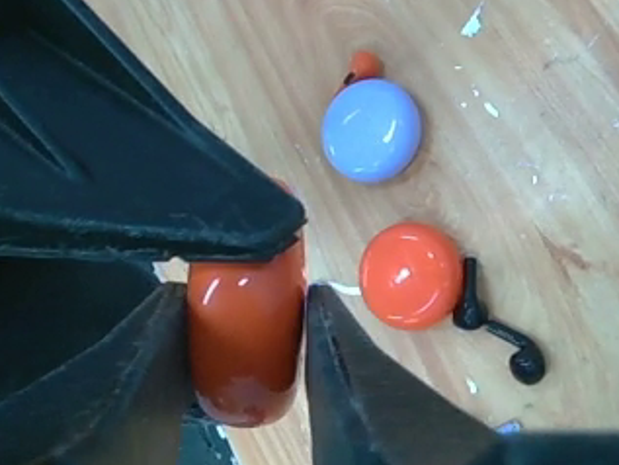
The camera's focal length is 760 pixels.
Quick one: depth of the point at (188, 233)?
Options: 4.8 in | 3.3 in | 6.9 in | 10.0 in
4.8 in
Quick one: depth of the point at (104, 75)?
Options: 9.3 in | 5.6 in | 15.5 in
5.6 in
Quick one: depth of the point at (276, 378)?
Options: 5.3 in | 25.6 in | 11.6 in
5.3 in
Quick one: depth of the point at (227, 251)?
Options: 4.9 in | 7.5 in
4.9 in
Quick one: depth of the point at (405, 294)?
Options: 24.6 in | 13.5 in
13.5 in
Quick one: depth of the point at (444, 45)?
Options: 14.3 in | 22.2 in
14.3 in
